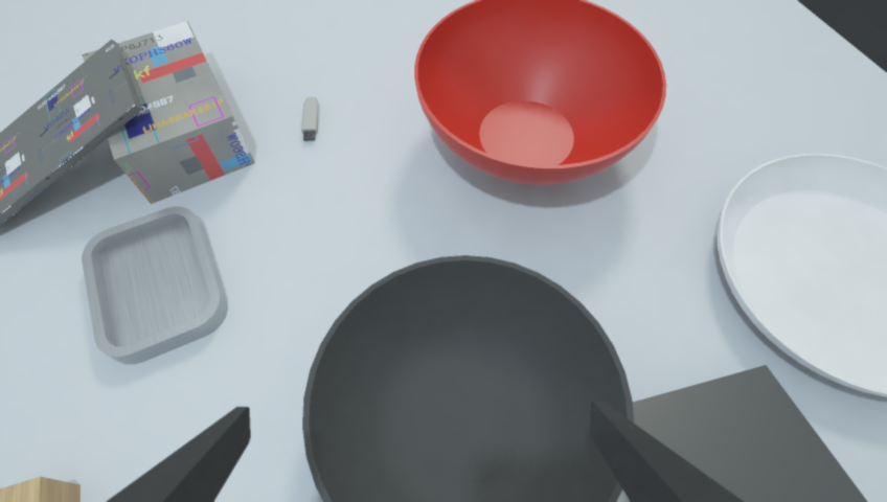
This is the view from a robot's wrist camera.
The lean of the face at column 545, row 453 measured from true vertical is 56 degrees.
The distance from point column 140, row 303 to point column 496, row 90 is 265 mm.
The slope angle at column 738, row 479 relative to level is 12 degrees.
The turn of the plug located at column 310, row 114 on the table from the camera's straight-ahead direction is 4 degrees.
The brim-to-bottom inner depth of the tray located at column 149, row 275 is 8 mm.
